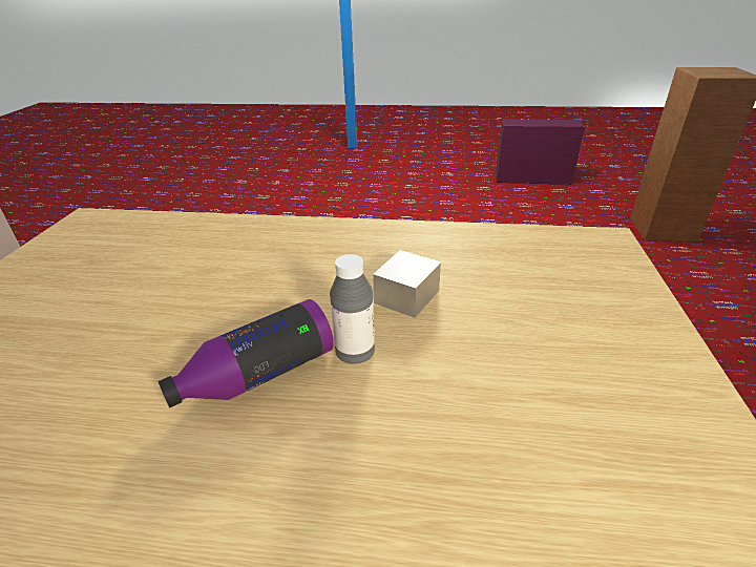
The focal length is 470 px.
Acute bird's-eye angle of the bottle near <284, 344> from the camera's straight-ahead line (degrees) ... 55
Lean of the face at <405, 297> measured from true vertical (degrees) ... 0
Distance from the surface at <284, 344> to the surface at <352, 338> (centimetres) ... 7.7
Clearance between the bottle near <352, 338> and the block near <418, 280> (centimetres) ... 6.9
